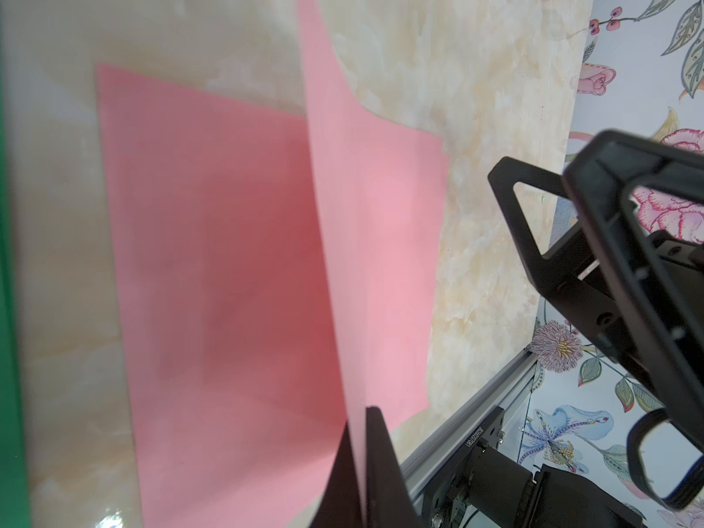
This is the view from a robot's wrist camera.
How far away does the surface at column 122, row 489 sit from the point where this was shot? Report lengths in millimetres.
roughly 105 millimetres

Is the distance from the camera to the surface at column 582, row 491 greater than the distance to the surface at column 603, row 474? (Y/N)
N

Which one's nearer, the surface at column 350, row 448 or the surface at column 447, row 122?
the surface at column 350, row 448

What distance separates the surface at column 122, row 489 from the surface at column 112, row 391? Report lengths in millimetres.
roughly 35 millimetres

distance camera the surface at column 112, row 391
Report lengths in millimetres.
roughly 97 millimetres

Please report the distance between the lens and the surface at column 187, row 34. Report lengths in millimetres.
roughly 92 millimetres

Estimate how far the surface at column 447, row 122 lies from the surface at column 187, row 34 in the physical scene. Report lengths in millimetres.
roughly 162 millimetres

